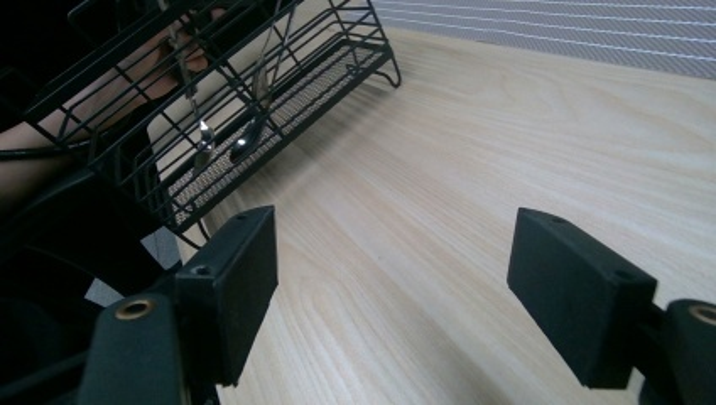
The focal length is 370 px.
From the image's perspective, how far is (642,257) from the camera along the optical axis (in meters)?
0.137

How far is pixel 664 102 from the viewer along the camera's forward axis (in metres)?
0.173

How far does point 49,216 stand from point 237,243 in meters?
0.472

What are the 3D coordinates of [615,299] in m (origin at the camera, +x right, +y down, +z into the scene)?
(0.045, 0.017, 0.064)

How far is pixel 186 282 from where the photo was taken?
2.54 inches

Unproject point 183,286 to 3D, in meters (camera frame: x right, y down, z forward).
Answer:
(-0.031, 0.015, 0.065)

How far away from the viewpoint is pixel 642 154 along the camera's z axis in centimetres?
16.2

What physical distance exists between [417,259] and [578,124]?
0.109 meters

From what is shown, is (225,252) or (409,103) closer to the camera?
(225,252)

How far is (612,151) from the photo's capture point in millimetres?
170

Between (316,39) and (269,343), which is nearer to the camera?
(269,343)

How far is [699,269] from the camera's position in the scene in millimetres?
127

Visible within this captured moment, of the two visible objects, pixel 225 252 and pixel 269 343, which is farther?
pixel 269 343

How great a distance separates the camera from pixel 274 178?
29.1cm

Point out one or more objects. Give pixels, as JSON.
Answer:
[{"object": "basket", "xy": [244, 102]}]

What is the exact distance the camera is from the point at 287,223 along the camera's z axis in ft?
0.814

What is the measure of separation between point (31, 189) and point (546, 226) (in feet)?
1.748

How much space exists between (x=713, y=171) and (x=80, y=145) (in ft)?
1.785
